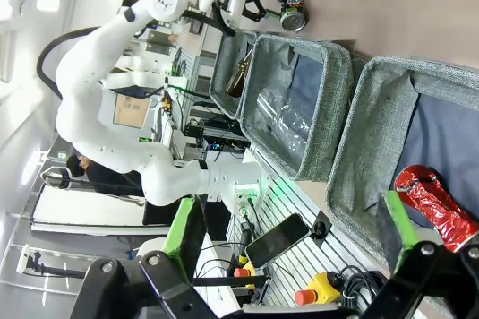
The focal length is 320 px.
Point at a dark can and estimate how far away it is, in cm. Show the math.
Position in the image: (294, 20)
Edge pixels: (281, 10), (305, 6)
Size in the image = √((305 - 281)² + (10 - 6)²) = 24 px
True size ≈ 5.7 cm
Distance = focal length × true size / size in the image = 320 × 5.7 / 24 = 76.0 cm
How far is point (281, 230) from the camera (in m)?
0.753
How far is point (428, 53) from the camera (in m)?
0.417
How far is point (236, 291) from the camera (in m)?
1.065
